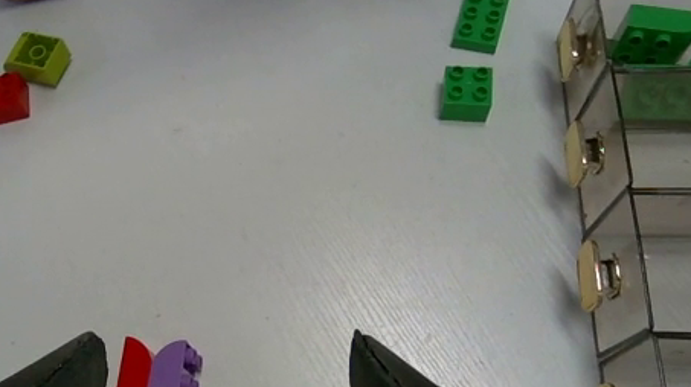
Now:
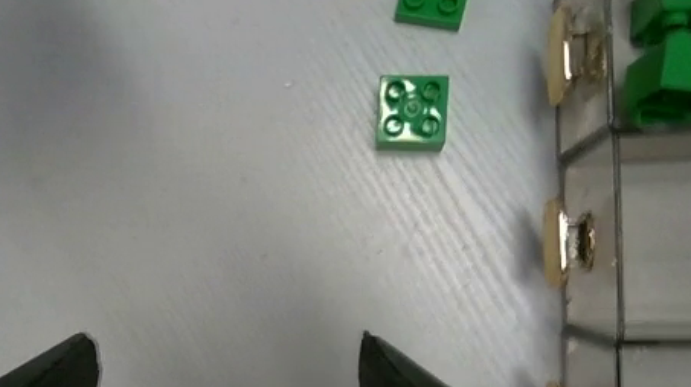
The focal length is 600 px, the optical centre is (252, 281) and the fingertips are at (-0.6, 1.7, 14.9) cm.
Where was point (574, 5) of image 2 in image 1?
[576, 17]
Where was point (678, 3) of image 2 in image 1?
[639, 26]
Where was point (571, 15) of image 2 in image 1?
[574, 24]
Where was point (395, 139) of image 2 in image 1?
[456, 102]
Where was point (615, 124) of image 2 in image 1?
[613, 65]
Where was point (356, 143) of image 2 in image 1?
[425, 115]
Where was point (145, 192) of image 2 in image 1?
[265, 140]
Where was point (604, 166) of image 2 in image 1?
[608, 100]
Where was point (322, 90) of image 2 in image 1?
[401, 82]
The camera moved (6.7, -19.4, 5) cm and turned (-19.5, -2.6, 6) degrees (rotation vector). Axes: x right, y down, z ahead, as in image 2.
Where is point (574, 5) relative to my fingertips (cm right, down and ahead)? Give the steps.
In image 1: (576, 17)
Lens distortion: small
With the camera's turn undone = (576, 17) rotated by (19.5, 2.6, -6) degrees = (657, -348)
Parallax in y = -348 - 5 = -353 px
Pixels from centre = -348 - 281 = -629 px
Depth = (focal length · move down - pixels from centre · move ahead) / parallax = (600 · (-19.4) - (-629) · 5) / (-353) = (-11640 - (-3145)) / (-353) = -8495 / (-353) = 24.1 cm
Right of the camera ≈ 13.2 cm
Down from the camera ≈ -11.2 cm
From the fingertips = (right, down, depth) - fingertips = (13.2, -11.2, 24.1) - (-0.6, 1.7, 14.9) = (13.8, -12.9, 9.2) cm
If I closed now, would that point be between the fingertips? no
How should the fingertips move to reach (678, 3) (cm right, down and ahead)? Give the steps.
In image 1: (639, 26)
Lens distortion: small
With the camera's turn undone = (639, 26) rotated by (19.5, 2.6, -6) degrees = (741, -346)
Parallax in y = -346 - 3 = -349 px
Pixels from centre = -346 - 281 = -627 px
Depth = (focal length · move down - pixels from centre · move ahead) / parallax = (600 · (-19.4) - (-627) · 5) / (-349) = (-11640 - (-3135)) / (-349) = -8505 / (-349) = 24.4 cm
Right of the camera ≈ 17.5 cm
Down from the camera ≈ -11.5 cm
From the fingertips = (right, down, depth) - fingertips = (17.5, -11.5, 24.4) - (-0.6, 1.7, 14.9) = (18.1, -13.2, 9.5) cm
If I closed now, would that point be between the fingertips? no
